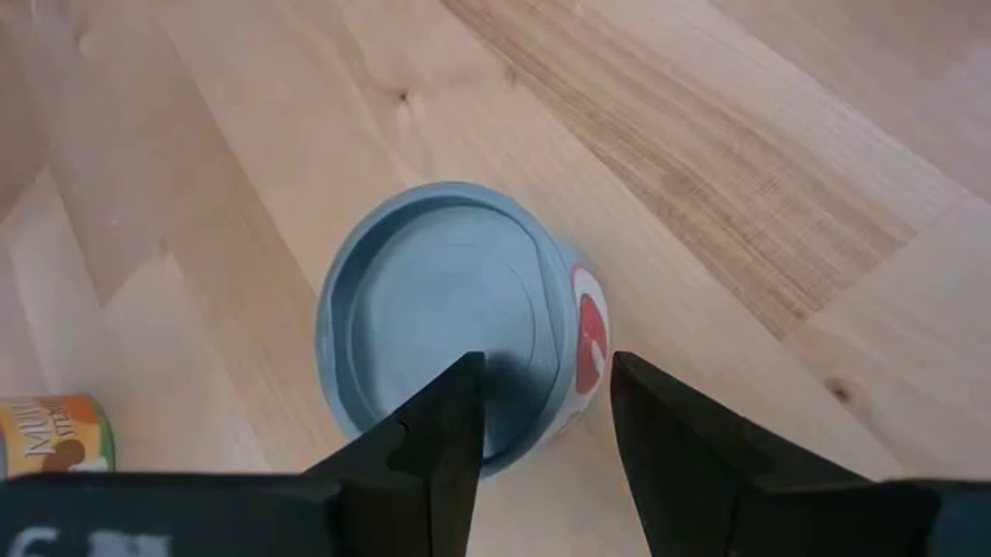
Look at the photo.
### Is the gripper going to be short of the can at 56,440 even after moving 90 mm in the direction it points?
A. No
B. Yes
A.

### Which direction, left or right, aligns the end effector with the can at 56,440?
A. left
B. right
A.

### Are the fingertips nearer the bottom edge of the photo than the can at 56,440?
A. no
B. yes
A.

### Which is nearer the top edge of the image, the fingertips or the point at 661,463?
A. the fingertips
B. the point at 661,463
A.

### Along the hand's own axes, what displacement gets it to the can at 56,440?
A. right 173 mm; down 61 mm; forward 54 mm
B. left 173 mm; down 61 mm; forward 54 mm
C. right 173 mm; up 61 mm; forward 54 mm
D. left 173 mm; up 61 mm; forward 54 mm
B.

